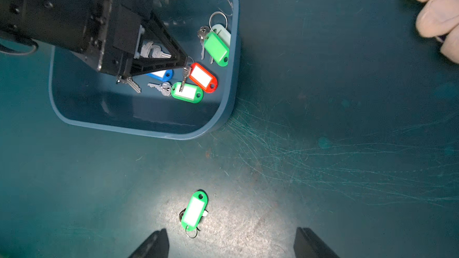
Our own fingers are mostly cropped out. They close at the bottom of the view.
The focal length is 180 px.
Q1. What distance is the green-tagged key @ (192, 94) from the robot's fingertips, in m? Roughly is fine. Format: JSON
A1. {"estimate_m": 0.19}

Q2. Estimate the vertical offset, in the gripper frame, from the end-effector axis to the red-tagged key @ (200, 75). (in m) Roughly is fine. Format: JSON Count down as positive.
A2. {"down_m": -0.06}

Q3. How should I move, left or right, to get my gripper in line with the green tag @ (195, 209)? Format: JSON
A3. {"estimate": "left"}

Q4. Ignoring left-right and up-down, how far ahead of the fingers along the gripper's pointing direction is the green tag @ (195, 209), in m? Roughly is fine. Format: JSON
A4. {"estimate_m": 0.11}

Q5. In the left-right direction, how far is the red-tagged key @ (200, 75) from the fingers, in m? Roughly is fine. Format: JSON Positive means left.
A5. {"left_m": 0.04}

Q6. If the gripper moves 0.1 meters in the direction it points, is it still short of the red-tagged key @ (200, 75), or not? Format: JSON
A6. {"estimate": true}

